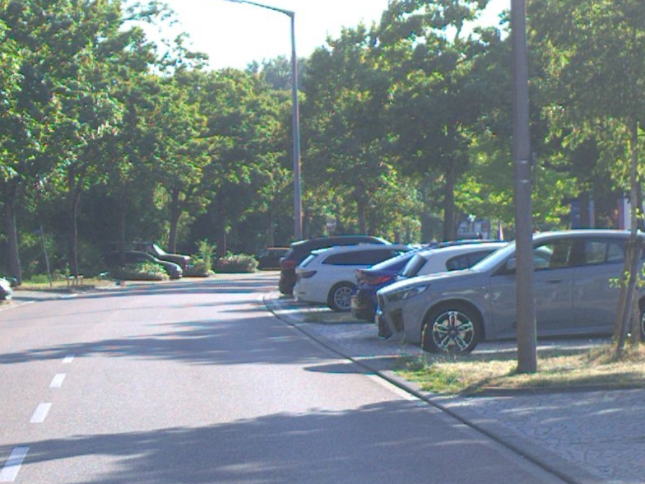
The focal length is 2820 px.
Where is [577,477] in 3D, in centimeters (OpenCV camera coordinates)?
(174, 159, 1924)

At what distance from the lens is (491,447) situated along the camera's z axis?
22.0 meters

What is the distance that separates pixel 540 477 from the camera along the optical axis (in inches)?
761

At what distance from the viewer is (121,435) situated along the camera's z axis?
77.7 ft

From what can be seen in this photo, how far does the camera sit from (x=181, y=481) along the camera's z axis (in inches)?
757

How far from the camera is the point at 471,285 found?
119 feet

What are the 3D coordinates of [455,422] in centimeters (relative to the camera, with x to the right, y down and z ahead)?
(118, 159, 2506)

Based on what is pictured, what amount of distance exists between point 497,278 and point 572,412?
1058cm

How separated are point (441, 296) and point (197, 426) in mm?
11794

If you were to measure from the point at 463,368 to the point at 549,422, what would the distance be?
773 cm

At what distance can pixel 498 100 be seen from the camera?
51.4 m

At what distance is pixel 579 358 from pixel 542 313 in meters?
2.90

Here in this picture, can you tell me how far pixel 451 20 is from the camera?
52954mm

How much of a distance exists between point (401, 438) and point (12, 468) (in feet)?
12.5

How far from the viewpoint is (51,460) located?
21087 mm

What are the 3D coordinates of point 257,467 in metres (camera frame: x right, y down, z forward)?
(-0.46, 1.60, 20.17)

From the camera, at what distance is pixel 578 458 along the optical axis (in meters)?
20.5
